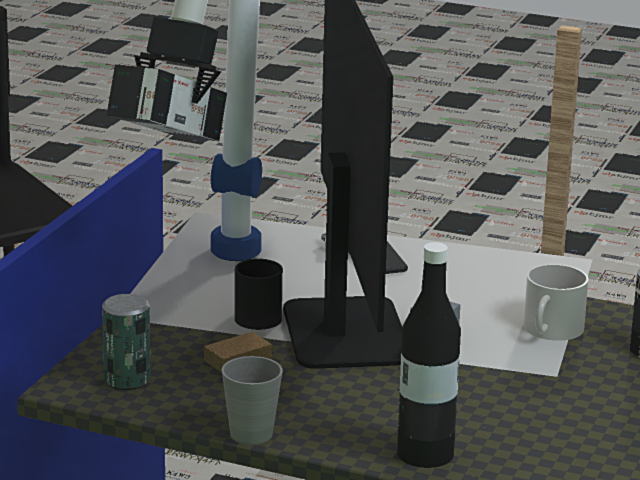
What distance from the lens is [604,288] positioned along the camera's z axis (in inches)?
212.73

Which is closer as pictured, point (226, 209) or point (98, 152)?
point (226, 209)

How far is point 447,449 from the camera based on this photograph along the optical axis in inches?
104.45

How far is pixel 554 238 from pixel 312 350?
2375mm

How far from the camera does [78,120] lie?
6485mm

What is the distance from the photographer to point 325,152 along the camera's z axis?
3.144m

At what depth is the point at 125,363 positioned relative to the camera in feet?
9.214

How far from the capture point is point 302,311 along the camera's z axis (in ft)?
10.013

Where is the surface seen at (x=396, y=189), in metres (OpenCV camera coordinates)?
(0.228, -0.151, 6.011)

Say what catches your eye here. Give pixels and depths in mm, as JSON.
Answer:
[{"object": "monitor", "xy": [351, 204], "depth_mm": 2884}, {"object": "mug", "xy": [258, 294], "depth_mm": 2990}]

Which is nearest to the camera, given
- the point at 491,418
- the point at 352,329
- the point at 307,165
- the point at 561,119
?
the point at 491,418

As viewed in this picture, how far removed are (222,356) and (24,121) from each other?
3.718 metres

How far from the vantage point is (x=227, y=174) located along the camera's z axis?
10.467 feet

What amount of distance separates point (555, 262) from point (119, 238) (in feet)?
2.318

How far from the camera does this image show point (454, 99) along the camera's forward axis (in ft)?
22.153

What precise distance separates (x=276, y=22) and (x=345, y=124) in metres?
4.613

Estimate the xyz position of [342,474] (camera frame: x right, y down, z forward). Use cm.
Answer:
(3.0, 30.8, 264.7)

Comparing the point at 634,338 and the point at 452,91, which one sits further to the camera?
the point at 452,91
